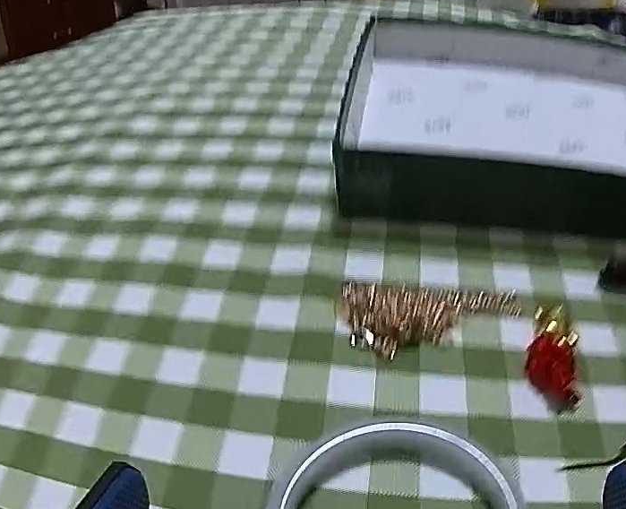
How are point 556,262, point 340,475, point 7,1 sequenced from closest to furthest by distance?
point 340,475 < point 556,262 < point 7,1

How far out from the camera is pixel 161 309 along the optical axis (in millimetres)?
198

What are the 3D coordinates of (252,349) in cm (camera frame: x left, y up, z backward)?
(2.0, -3.1, -18.1)

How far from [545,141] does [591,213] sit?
8.9 centimetres

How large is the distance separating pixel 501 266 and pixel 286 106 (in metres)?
0.18

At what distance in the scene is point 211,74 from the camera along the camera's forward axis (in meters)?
0.38

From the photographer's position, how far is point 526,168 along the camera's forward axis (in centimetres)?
20.3

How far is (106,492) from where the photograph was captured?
0.09m

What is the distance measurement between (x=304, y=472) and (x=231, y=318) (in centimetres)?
6.9

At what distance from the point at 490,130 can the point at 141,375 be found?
22.4 centimetres

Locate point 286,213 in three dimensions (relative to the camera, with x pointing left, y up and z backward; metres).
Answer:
(0.012, 0.018, -0.240)

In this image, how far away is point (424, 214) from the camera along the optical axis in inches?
8.95

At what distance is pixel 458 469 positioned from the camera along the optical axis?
0.466ft

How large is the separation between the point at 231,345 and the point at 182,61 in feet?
0.99

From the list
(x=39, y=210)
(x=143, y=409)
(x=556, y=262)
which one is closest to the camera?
(x=143, y=409)

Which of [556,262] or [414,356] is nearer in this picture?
[414,356]

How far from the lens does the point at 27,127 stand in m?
0.35

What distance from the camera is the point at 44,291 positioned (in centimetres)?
21.0

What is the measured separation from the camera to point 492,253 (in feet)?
0.70

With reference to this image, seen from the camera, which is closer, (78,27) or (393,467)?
(393,467)

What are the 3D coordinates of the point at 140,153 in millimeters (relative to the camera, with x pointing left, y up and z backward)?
(96, 57, -293)

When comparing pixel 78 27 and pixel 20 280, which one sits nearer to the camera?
pixel 20 280

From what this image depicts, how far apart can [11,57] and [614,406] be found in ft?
7.40
